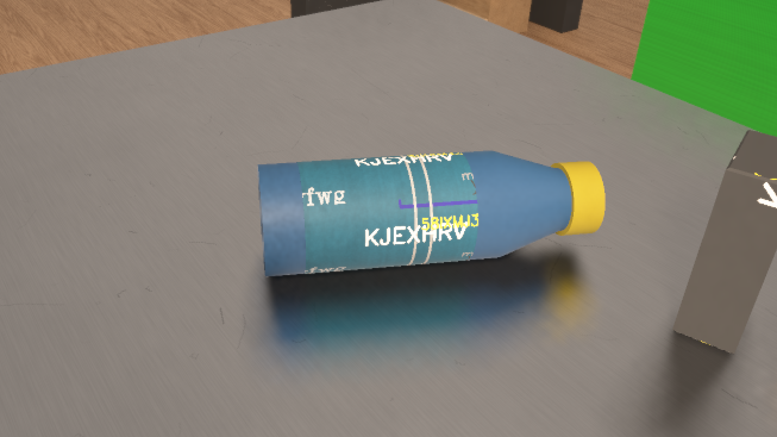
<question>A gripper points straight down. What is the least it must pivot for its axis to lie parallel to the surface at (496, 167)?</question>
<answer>74 deg</answer>
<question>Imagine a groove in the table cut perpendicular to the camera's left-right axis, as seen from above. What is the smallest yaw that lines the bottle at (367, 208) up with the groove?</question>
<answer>77 deg</answer>
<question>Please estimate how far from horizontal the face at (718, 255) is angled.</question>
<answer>90 deg</answer>
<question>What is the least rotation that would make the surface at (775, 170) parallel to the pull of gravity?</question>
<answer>90 deg</answer>
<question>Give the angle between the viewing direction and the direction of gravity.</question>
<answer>56 deg</answer>
